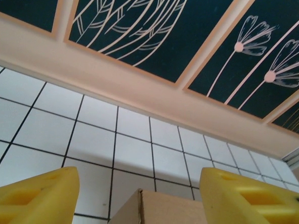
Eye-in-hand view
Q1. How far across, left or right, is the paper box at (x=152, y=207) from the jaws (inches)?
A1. Right: 0.6 inches.

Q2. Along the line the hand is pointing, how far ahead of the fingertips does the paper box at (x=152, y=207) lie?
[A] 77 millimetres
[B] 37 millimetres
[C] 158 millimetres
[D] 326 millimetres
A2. [A] 77 millimetres

